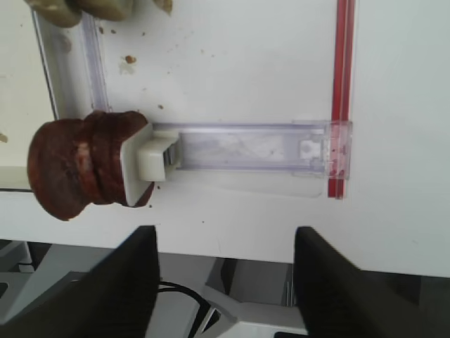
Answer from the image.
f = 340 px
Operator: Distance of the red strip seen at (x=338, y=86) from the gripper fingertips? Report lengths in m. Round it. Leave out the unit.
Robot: 0.14
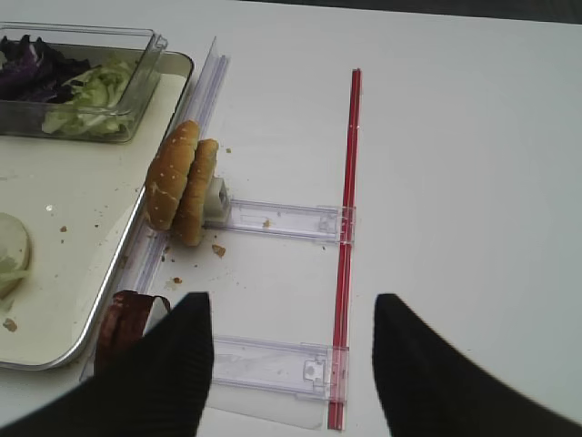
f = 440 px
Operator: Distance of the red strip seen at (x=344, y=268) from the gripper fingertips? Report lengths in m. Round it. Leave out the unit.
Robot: 0.26
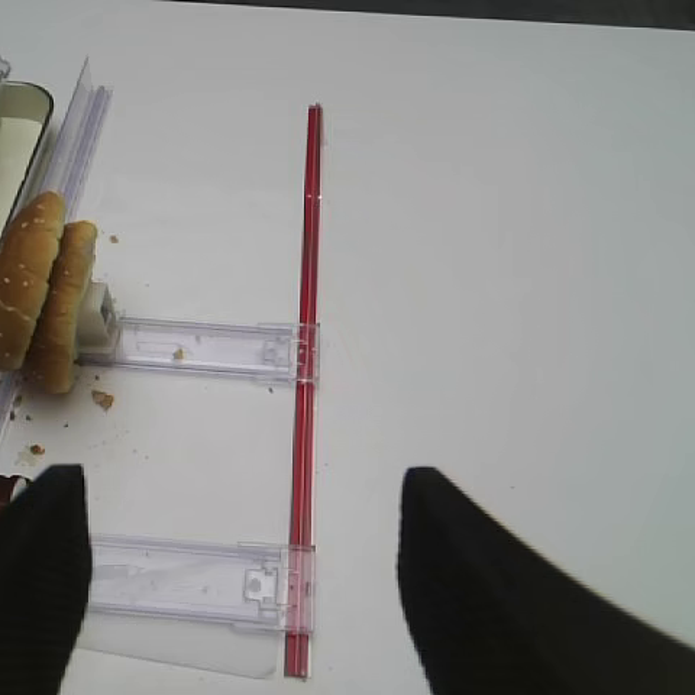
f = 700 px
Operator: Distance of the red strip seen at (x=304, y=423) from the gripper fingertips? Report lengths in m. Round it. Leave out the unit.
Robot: 0.26
